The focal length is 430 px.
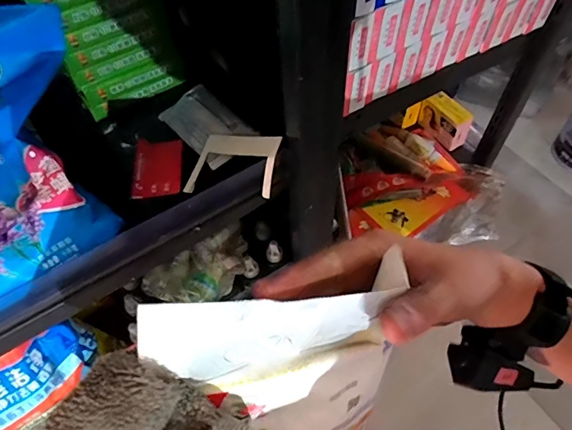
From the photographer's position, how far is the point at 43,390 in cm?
55.8

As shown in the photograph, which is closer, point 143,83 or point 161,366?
point 161,366

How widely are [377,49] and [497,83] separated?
1.90 metres

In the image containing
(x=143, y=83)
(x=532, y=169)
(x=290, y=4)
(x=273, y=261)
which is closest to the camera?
(x=290, y=4)

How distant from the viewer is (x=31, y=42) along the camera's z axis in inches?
17.92

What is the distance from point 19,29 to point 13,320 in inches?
11.47

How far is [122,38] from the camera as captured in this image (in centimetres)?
50.3

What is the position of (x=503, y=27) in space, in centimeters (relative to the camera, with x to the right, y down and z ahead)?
(26.8, -23.1, 53.4)

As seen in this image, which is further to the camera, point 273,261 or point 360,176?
point 360,176

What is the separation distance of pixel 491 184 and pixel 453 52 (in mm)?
321

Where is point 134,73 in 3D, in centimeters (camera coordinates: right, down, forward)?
(-18.8, -17.6, 53.9)

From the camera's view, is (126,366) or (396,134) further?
(396,134)

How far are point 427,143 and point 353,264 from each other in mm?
615

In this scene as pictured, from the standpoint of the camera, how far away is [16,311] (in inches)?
15.80

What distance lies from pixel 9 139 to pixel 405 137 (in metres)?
0.64

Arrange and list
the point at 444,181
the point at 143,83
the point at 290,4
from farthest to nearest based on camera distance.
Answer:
the point at 444,181 > the point at 143,83 > the point at 290,4

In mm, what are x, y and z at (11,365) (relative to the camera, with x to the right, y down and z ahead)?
(-340, 185, 535)

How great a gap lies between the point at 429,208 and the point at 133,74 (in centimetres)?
51.7

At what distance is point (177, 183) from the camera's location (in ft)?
1.60

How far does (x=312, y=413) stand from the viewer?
0.856 ft

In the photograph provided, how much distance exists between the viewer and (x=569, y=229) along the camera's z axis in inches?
67.04

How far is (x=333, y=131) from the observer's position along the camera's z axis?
477 millimetres

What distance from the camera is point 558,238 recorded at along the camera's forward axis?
1.68m
